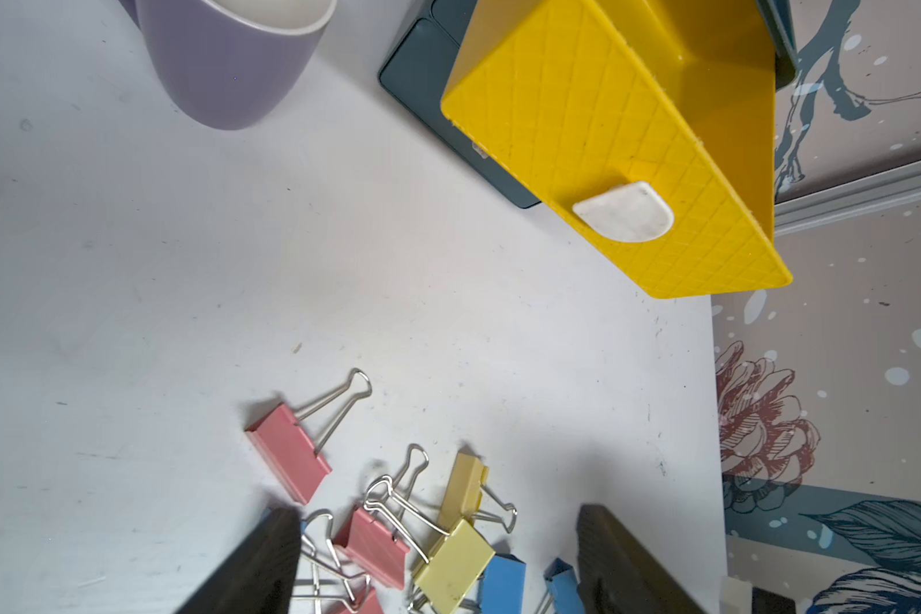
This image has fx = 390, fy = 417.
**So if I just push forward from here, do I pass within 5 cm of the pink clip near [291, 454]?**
No.

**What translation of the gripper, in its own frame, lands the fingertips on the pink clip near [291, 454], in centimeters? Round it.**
Left by 9 cm / down by 9 cm / forward by 10 cm.

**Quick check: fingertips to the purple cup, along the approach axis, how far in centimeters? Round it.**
13 cm.

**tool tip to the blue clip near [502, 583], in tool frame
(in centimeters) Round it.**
Right by 5 cm / down by 23 cm / forward by 11 cm.

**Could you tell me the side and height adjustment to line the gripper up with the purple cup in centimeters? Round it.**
Left by 8 cm / up by 11 cm.

